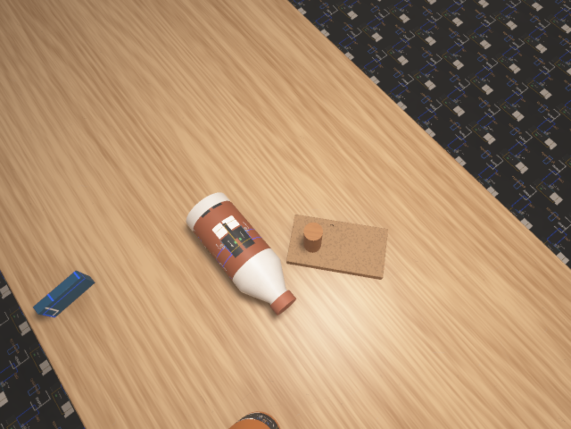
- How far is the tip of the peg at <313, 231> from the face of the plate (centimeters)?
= 5.3
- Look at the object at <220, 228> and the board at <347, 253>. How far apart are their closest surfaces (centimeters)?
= 1.0
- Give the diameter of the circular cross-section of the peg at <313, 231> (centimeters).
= 2.2
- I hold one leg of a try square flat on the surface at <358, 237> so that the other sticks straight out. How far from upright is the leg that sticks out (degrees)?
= 0
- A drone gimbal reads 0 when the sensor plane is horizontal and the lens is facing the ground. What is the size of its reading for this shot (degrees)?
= 20
